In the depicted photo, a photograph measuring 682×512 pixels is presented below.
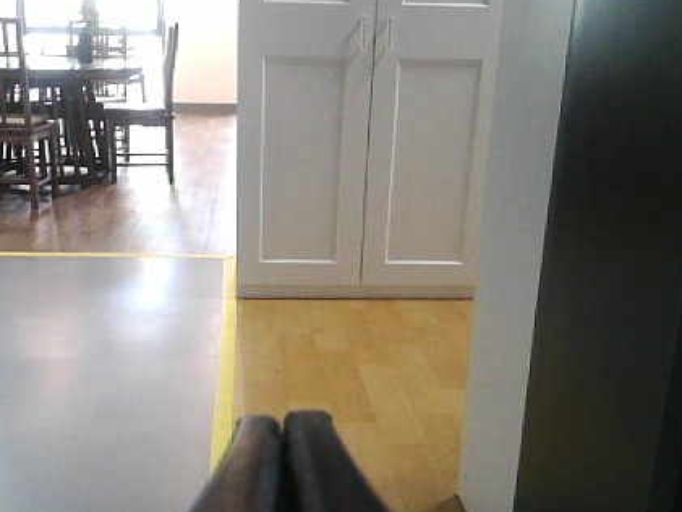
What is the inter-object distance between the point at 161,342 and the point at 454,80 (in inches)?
49.35

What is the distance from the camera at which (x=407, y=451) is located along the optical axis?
182.5cm

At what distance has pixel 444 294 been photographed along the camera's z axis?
9.011ft

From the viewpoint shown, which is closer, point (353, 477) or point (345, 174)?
point (353, 477)

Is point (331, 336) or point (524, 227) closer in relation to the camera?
point (524, 227)

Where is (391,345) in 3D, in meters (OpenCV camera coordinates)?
(0.146, 0.266, 2.360)

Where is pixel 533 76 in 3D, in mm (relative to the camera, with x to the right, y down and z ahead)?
(308, -288, 1323)

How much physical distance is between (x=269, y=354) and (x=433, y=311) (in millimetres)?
600

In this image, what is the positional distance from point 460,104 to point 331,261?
65.3 centimetres

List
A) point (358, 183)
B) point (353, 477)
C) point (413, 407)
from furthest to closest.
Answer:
point (358, 183), point (413, 407), point (353, 477)

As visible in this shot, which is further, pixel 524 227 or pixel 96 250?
pixel 96 250

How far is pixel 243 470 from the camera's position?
0.098 metres

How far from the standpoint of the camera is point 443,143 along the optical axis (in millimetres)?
2608

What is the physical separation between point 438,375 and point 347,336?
1.137ft

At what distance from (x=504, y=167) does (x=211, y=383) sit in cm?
115.6

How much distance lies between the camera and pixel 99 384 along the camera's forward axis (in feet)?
7.258

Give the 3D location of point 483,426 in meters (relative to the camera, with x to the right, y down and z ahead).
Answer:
(0.274, 0.332, 1.573)

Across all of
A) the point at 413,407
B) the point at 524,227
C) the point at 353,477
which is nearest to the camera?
the point at 353,477

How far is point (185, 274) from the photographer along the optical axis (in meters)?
3.136

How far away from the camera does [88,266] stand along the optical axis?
3.204 meters

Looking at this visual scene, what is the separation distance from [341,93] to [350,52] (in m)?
0.125

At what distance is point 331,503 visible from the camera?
89 mm

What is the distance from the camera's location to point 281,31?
244.1 cm
